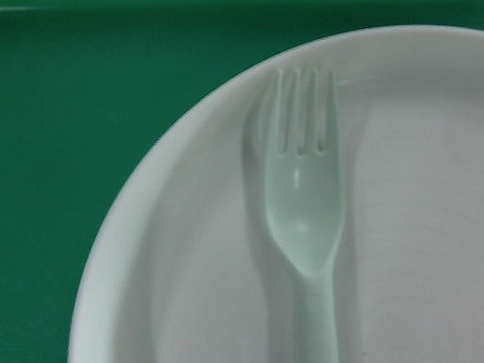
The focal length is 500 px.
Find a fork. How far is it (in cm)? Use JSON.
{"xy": [305, 207], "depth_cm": 14.2}
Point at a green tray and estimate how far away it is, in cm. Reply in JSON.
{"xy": [31, 165], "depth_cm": 15.1}
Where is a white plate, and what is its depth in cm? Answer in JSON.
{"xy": [474, 252], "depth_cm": 14.2}
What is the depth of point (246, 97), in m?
0.139
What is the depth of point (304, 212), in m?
0.141
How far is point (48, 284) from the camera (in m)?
0.149
